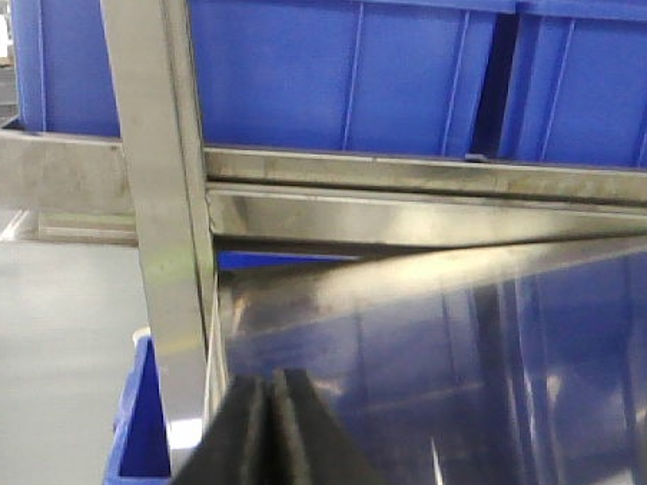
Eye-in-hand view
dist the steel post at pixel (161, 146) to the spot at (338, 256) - 187 millimeters
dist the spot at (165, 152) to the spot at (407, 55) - 245 millimeters
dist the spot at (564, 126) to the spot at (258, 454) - 687 millimeters
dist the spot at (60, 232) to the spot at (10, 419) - 1360 millimeters
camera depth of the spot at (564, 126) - 720 millimeters
